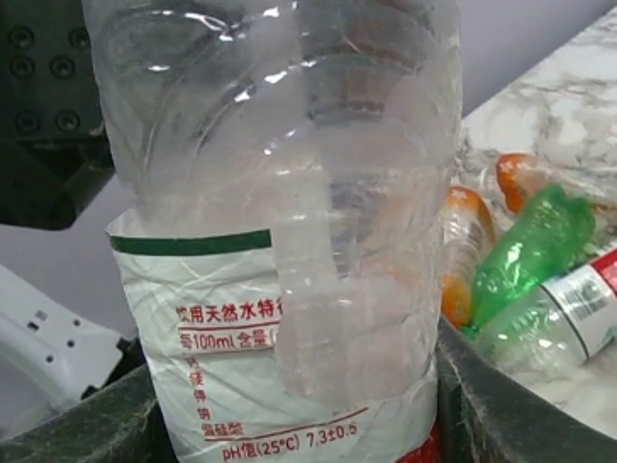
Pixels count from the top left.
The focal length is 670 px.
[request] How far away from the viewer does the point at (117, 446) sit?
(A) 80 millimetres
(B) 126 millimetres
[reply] A
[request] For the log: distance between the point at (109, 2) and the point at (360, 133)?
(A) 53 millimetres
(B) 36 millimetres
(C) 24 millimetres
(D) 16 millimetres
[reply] B
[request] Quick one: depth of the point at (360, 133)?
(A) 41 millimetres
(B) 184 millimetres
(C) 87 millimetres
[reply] C
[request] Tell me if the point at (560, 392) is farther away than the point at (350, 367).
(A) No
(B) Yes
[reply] B
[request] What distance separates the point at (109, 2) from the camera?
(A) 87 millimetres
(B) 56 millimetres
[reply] A
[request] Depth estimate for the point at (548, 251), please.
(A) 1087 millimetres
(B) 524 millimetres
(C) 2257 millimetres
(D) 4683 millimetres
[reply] B
